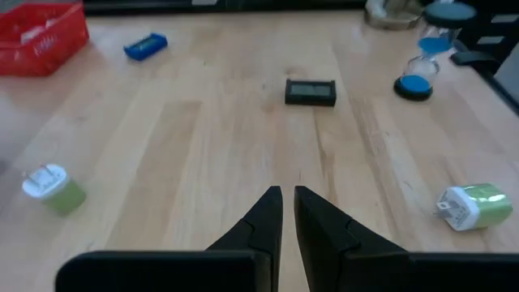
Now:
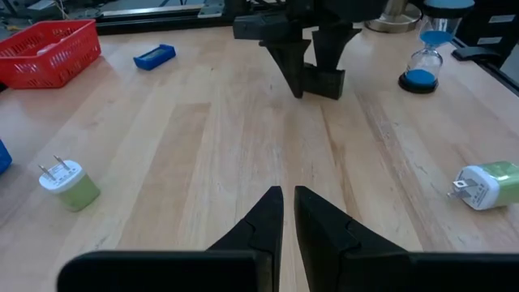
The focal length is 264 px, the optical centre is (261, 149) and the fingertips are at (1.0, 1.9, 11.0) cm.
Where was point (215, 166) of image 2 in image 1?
[203, 171]
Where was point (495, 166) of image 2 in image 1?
[479, 189]
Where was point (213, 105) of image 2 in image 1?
[204, 105]
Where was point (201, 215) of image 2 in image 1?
[187, 222]
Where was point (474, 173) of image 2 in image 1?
[457, 195]
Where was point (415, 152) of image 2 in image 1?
[403, 165]
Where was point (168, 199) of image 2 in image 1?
[155, 205]
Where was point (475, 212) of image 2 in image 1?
[455, 233]
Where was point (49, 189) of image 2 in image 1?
[33, 196]
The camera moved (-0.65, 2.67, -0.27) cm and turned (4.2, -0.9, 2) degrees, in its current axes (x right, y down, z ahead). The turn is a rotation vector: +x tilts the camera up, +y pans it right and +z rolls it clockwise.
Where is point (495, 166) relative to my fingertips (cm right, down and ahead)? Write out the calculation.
Same point in image 1: (479, 189)
Lens distortion: small
Corrected for the turn = (479, 189) rotated by (-4.2, 0.9, -2) degrees = (491, 202)
Disparity in y = 202 − 166 = 36 px
Pixels from centre = 202 − 149 = 53 px
Depth = (focal length × move down − pixels from centre × move ahead) / disparity = (264 × 2.67 − 53 × (-0.27)) / 36 = (704.88 − (-14.31)) / 36 = 719.19 / 36 = 20.0 cm
Right of the camera ≈ 18.0 cm
Down from the camera ≈ 1.3 cm
Offset = (right, down, depth) − fingertips = (18.0, 1.3, 20.0) − (1.0, 1.9, 11.0) = (17.0, -0.6, 9.0) cm
If I closed now, would that point be between the fingertips? no
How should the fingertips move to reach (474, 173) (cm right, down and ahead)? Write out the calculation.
Same point in image 1: (457, 195)
Lens distortion: small
Corrected for the turn = (457, 195) rotated by (-4.2, 0.9, -2) degrees = (468, 209)
Disparity in y = 209 − 173 = 36 px
Pixels from centre = 209 − 149 = 60 px
Depth = (focal length × move down − pixels from centre × move ahead) / disparity = (264 × 2.67 − 60 × (-0.27)) / 36 = (704.88 − (-16.2)) / 36 = 721.08 / 36 = 20.0 cm
Right of the camera ≈ 16.4 cm
Down from the camera ≈ 1.8 cm
Offset = (right, down, depth) − fingertips = (16.4, 1.8, 20.0) − (1.0, 1.9, 11.0) = (15.4, -0.1, 9.0) cm
If I closed now, would that point be between the fingertips? no
